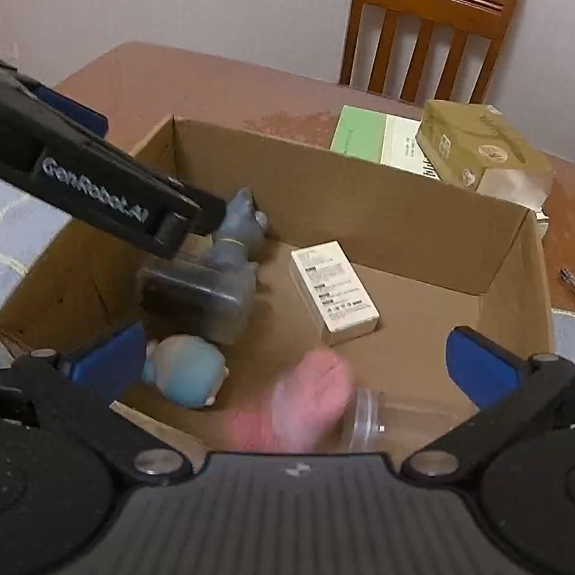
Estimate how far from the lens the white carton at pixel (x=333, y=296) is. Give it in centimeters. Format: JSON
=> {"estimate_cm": 34.2}
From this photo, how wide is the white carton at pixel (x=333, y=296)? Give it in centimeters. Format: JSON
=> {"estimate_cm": 4.5}
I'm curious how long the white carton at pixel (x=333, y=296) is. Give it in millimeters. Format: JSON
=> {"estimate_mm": 82}
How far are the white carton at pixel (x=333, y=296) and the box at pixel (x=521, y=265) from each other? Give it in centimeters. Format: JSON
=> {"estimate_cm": 14.0}
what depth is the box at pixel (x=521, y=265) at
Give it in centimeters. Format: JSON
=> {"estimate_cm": 30.4}
